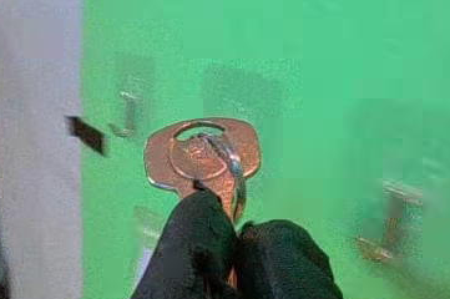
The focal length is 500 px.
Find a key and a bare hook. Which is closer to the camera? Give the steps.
Key: pixel (203, 157), depth ~ 12.0 cm
Bare hook: pixel (392, 227), depth ~ 16.6 cm
Compare the depths: 12.0 < 16.6
Closer to the camera: key
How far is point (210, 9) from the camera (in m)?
0.23
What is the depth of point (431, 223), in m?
0.15
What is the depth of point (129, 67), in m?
0.31
